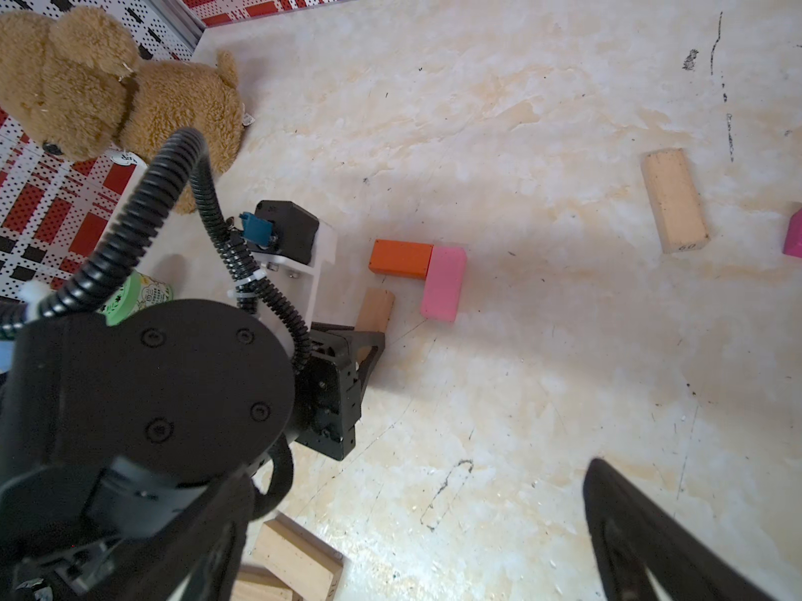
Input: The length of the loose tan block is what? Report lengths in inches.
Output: 3.1 inches
